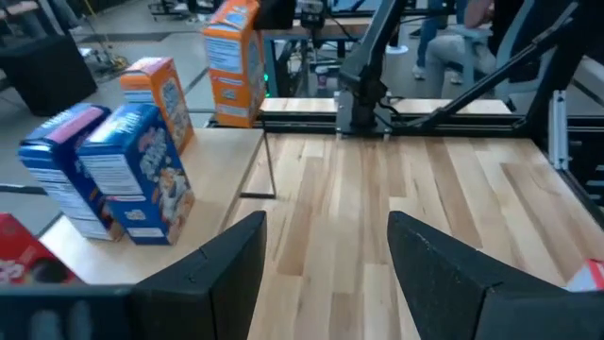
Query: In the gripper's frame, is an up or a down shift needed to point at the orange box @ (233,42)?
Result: up
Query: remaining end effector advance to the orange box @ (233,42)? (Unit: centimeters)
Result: 23.1 cm
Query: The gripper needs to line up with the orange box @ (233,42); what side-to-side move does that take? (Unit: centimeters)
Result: left by 8.1 cm
